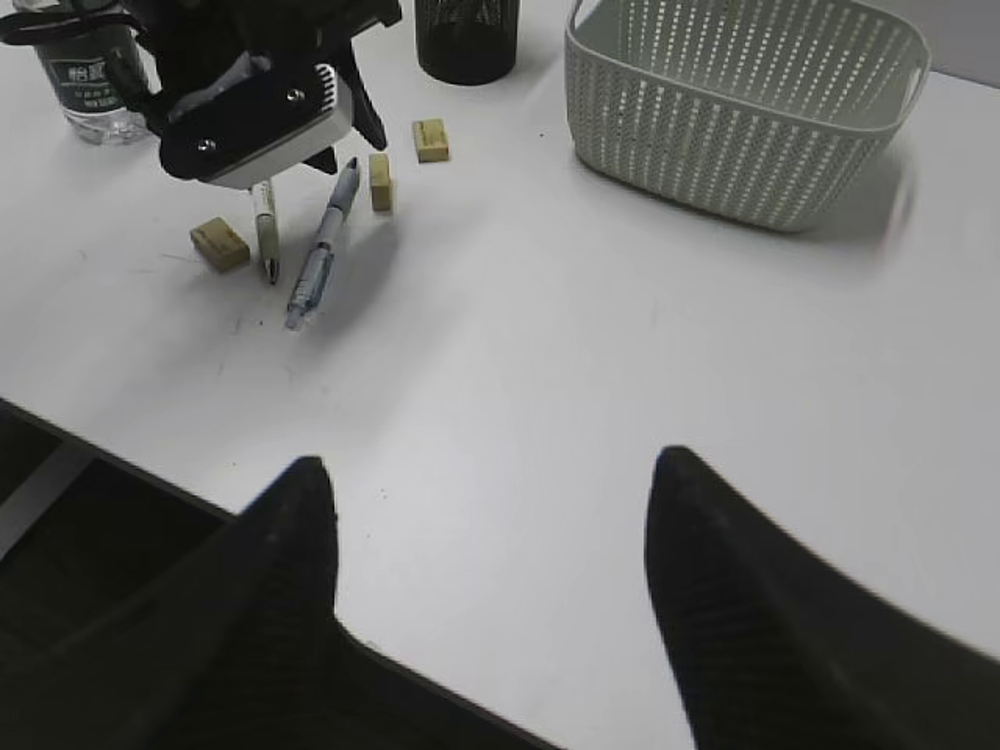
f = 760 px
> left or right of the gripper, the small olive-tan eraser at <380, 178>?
left
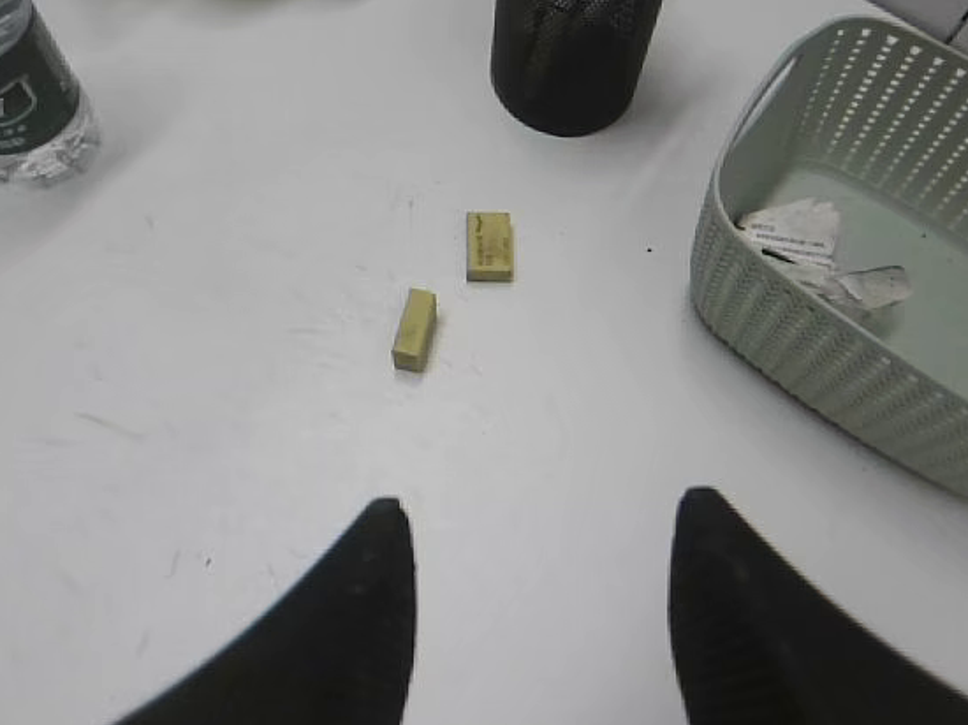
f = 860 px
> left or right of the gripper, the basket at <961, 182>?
right
